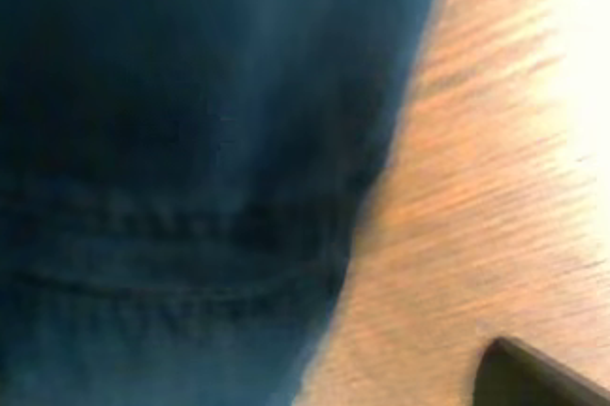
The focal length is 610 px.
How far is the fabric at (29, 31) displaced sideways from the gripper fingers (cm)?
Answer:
Roughly 3.2 centimeters to the left for the fabric at (29, 31).
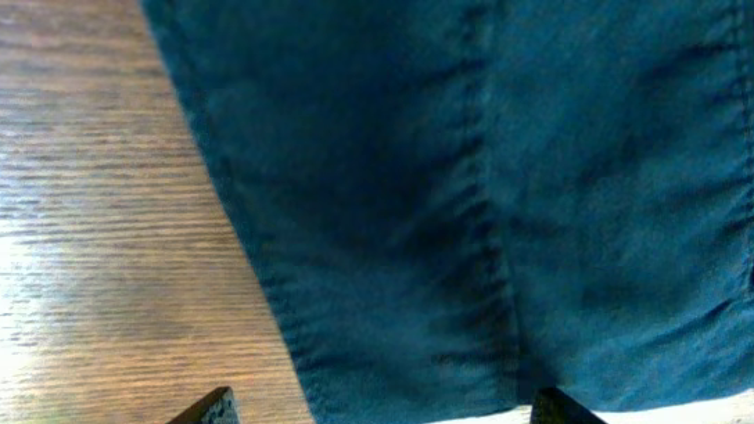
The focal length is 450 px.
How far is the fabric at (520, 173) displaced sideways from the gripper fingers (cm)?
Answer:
Roughly 3.0 centimeters to the right for the fabric at (520, 173).
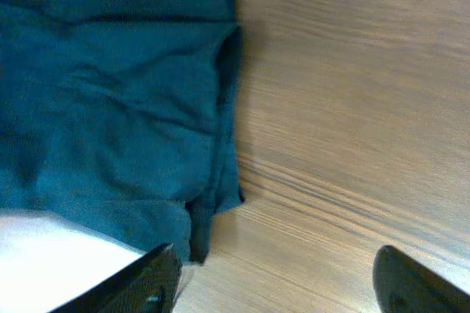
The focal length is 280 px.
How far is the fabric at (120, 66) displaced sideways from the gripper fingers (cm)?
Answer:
Roughly 18.6 centimeters to the left for the fabric at (120, 66).
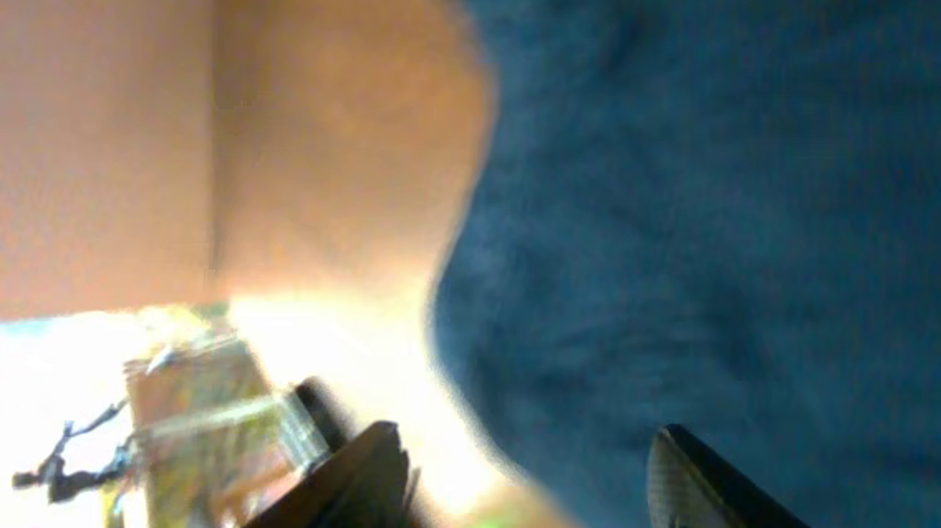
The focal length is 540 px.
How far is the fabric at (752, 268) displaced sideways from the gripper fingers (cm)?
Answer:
Roughly 6.4 centimeters to the right for the fabric at (752, 268).
